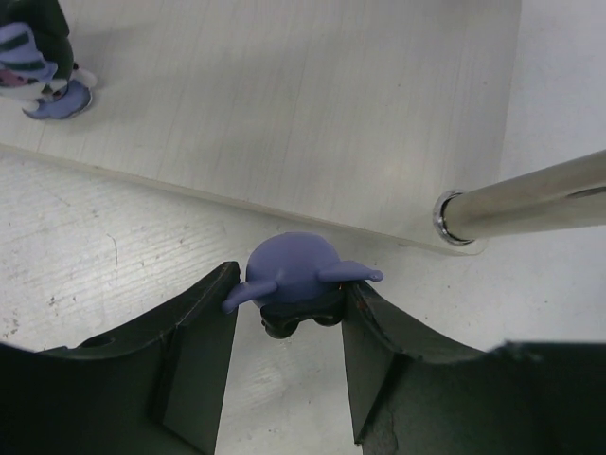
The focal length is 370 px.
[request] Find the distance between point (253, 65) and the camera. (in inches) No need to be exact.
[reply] 8 inches
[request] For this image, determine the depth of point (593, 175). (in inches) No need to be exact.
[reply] 5 inches
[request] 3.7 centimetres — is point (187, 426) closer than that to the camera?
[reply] no
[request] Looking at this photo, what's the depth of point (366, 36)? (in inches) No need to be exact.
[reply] 8 inches
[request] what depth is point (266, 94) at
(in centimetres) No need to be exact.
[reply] 19 centimetres
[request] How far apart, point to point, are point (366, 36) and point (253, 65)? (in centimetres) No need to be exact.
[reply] 7 centimetres
